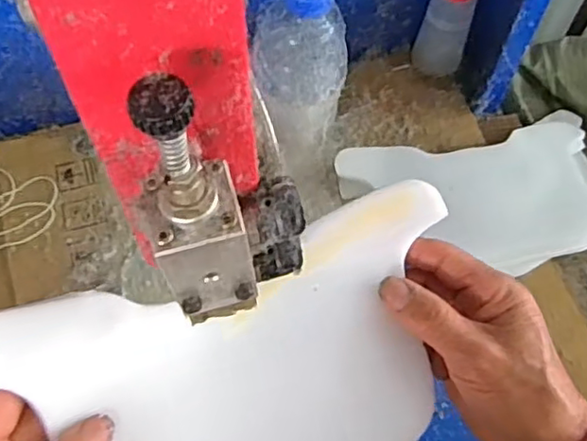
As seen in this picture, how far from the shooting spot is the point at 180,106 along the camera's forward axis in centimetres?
18.2

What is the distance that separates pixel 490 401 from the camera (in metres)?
0.316

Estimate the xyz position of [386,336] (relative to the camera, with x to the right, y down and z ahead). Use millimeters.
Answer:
(52, 65, 346)

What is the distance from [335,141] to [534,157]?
19.7cm

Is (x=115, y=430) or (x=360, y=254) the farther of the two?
(x=360, y=254)

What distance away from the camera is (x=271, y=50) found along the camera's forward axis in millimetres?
537

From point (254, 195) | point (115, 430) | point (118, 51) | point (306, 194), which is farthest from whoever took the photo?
point (306, 194)

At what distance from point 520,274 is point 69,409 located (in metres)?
0.417

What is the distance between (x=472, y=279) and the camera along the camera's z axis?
34.3 centimetres

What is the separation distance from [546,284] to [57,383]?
17.18 inches

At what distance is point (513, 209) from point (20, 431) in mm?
458

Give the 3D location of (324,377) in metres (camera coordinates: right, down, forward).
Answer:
(0.018, 0.087, 0.342)

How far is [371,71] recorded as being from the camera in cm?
66.8

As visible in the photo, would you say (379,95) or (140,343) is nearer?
(140,343)

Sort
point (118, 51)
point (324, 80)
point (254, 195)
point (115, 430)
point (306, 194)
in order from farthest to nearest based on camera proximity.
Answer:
point (306, 194) > point (324, 80) > point (115, 430) > point (254, 195) > point (118, 51)

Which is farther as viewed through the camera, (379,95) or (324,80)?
(379,95)

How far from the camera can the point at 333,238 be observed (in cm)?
35.1

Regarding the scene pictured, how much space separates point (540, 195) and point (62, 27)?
20.13 inches

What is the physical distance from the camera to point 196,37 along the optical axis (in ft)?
0.631

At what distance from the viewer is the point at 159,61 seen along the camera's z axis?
0.195 meters

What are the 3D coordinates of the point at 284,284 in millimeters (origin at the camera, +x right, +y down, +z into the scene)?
(-5, 36, 347)

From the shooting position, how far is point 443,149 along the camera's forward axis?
637 millimetres

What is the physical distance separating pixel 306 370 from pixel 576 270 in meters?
0.355
